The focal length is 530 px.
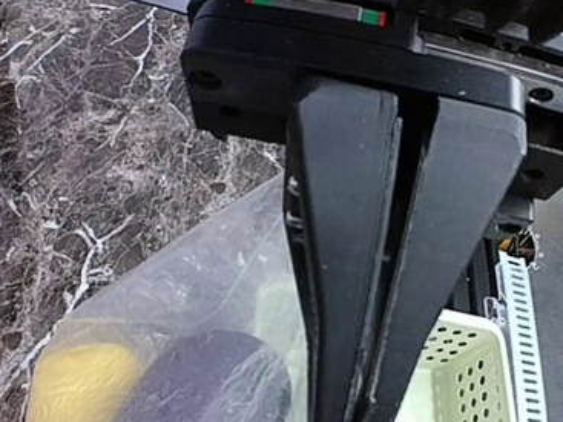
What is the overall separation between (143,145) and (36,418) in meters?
0.344

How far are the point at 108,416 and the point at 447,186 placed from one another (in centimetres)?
20.9

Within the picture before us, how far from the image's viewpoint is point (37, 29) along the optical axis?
23.58 inches

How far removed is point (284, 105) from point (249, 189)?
1.390 ft

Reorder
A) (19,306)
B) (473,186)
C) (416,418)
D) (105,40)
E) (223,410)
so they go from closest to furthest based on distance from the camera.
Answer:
(473,186), (223,410), (19,306), (416,418), (105,40)

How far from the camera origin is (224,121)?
14.6 cm

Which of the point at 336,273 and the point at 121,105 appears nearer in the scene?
the point at 336,273

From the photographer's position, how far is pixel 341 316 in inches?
3.72

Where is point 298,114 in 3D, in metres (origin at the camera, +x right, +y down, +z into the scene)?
(0.003, -0.018, 0.097)

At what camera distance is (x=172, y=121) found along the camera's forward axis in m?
0.562

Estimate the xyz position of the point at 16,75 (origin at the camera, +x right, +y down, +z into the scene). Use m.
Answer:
(-0.308, -0.154, 0.542)

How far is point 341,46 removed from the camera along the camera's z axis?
0.328ft

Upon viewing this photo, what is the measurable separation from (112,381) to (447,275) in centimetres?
20.8

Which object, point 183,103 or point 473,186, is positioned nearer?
point 473,186

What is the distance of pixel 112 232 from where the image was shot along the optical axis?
459mm

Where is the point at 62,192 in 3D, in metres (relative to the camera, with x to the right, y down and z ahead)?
(-0.207, -0.017, 0.468)

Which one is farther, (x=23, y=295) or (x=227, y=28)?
(x=23, y=295)

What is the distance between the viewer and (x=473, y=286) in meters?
0.535

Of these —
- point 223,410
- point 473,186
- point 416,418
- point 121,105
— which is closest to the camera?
point 473,186

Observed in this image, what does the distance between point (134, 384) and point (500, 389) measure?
0.938ft

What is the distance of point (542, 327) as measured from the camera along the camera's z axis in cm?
52.6

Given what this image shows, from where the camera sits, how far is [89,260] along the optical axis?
436mm

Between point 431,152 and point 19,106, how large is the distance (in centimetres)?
53.5
